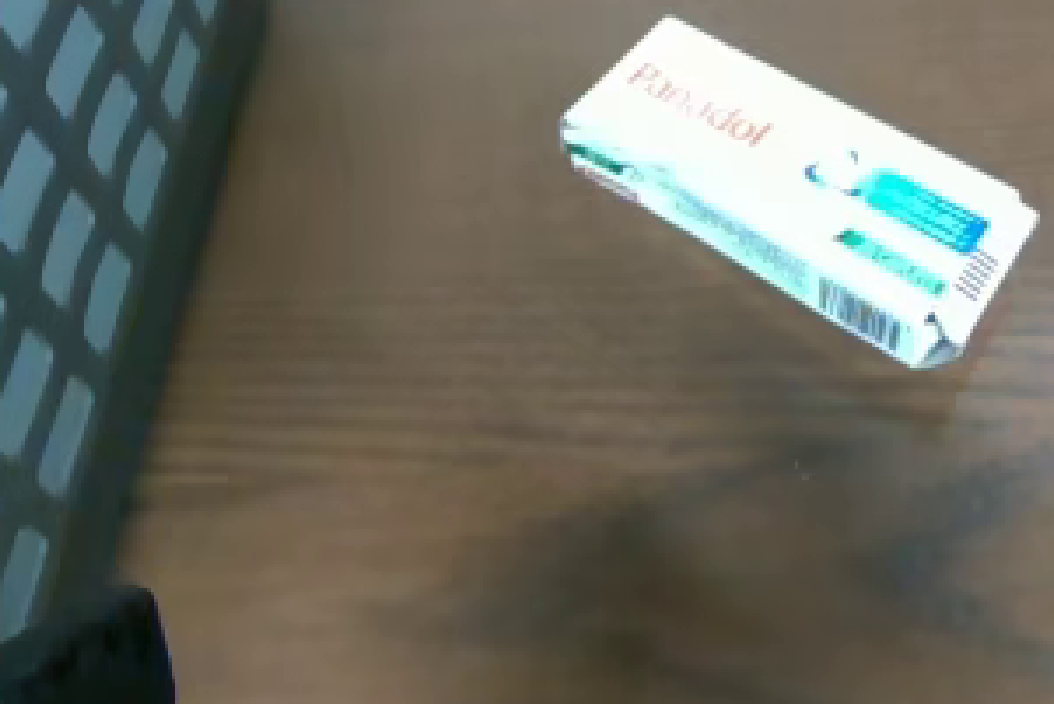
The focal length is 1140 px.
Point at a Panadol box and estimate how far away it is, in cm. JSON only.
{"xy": [828, 204], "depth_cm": 30.5}
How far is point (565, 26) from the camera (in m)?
0.380
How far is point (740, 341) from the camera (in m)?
0.312
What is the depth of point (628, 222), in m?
0.336
